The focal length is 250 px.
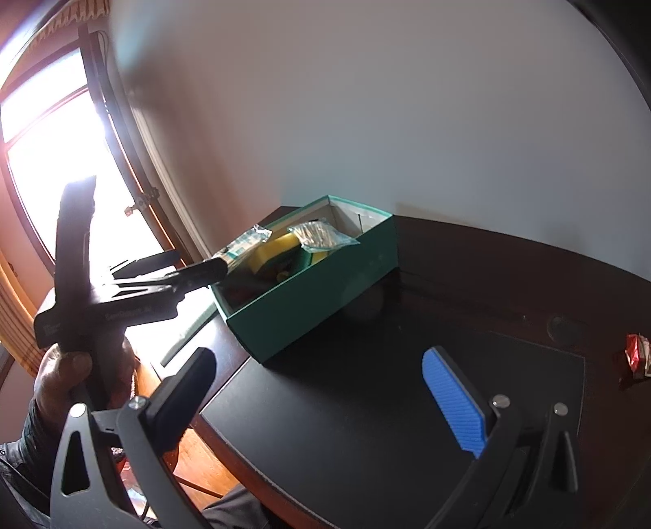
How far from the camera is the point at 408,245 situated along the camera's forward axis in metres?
0.464

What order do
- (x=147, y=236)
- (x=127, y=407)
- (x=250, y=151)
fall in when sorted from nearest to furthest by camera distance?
(x=127, y=407)
(x=250, y=151)
(x=147, y=236)

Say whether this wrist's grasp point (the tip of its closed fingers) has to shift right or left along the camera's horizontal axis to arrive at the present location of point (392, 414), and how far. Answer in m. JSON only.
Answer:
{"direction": "right", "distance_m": 0.081}

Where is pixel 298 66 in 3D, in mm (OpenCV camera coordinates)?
(-44, -476, 414)

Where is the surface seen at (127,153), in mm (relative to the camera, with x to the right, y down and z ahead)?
(-1113, -723, 1007)

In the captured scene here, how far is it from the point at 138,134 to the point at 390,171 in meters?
1.432

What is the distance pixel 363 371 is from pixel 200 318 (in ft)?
1.065

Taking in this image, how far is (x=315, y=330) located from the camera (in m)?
0.366

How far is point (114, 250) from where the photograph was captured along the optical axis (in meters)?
0.756

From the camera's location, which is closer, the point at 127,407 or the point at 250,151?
the point at 127,407

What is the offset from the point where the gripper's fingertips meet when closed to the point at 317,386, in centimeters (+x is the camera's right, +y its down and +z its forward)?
(-0.2, 10.0, 16.5)

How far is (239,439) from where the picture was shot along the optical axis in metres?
0.255

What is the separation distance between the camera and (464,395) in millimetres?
70

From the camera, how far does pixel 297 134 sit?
1.829 ft

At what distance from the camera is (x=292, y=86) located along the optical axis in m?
0.463

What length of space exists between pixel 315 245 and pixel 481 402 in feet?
0.928

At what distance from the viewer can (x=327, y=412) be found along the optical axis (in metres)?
0.263

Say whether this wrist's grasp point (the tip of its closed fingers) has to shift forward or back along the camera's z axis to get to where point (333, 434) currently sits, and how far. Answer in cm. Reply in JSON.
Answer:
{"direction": "forward", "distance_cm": 11.0}

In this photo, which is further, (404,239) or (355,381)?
(404,239)

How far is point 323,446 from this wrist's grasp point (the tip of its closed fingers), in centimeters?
18.1

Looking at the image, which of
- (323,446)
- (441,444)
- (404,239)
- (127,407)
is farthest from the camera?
(404,239)

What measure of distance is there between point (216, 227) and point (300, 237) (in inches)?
37.93

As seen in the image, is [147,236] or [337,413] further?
[147,236]

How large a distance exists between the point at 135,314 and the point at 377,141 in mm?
516

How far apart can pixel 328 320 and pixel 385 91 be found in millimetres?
437

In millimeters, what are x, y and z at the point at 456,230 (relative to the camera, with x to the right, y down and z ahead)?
(291, -100, 462)

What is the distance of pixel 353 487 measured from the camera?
18.5 centimetres
